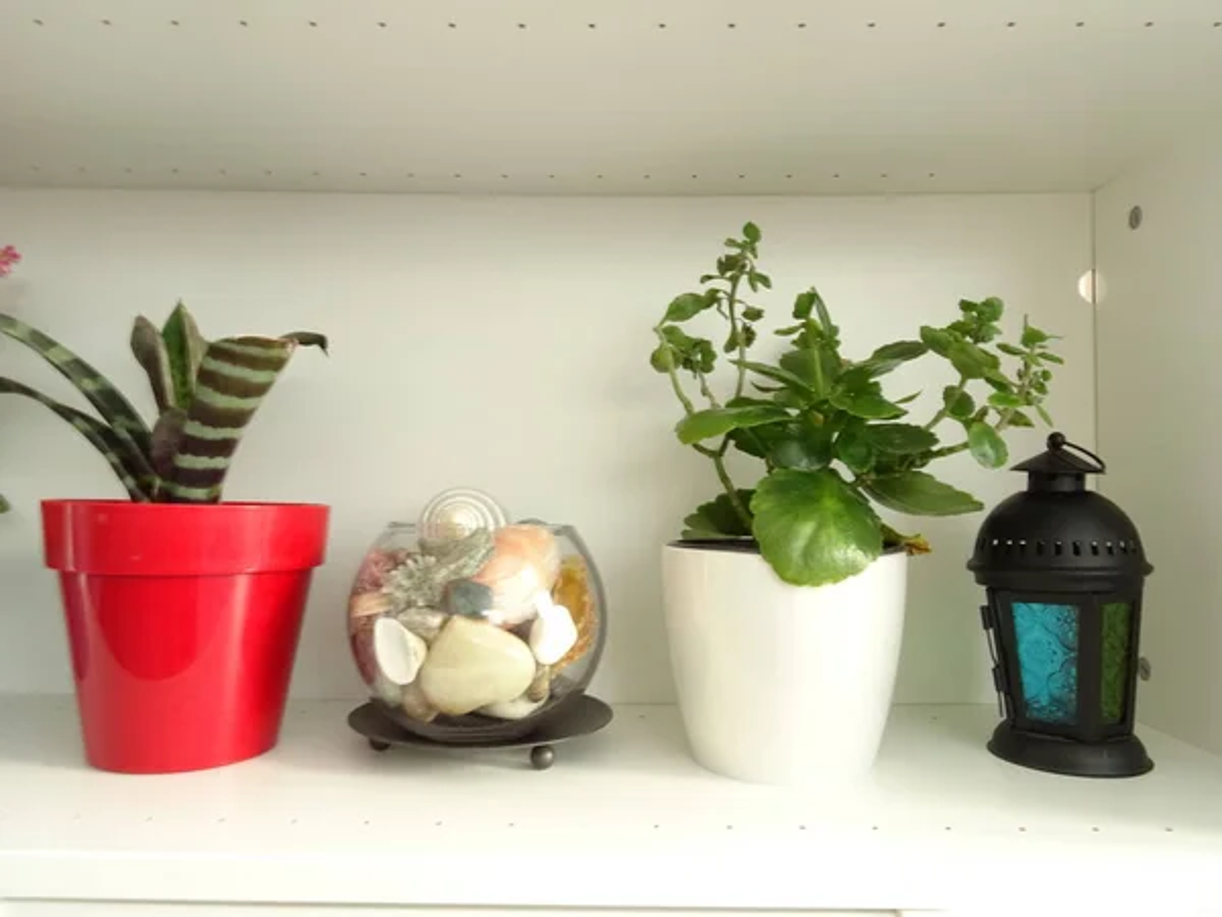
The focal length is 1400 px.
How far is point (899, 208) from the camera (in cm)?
94.2
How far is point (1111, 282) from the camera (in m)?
0.91
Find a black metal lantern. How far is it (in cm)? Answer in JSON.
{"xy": [1066, 620], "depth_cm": 76.6}
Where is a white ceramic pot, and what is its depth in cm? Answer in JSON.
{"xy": [783, 665], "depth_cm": 73.0}
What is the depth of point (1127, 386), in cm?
88.7
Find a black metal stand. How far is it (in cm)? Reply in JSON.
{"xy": [534, 740], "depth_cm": 75.4}
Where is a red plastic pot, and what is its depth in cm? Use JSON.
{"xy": [182, 624], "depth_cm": 75.0}
